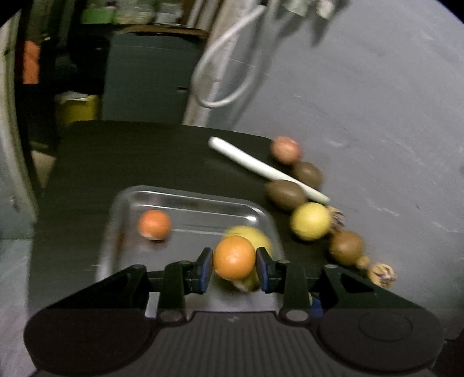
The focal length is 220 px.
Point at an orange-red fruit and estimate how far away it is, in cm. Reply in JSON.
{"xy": [154, 225], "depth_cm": 21.2}
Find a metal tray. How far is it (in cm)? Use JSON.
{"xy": [190, 194], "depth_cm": 27.6}
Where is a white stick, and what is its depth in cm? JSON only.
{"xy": [267, 171], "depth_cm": 38.0}
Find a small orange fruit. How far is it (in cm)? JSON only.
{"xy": [234, 257], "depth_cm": 14.8}
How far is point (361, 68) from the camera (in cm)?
30.0
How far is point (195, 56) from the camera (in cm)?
83.2
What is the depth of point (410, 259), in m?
0.251
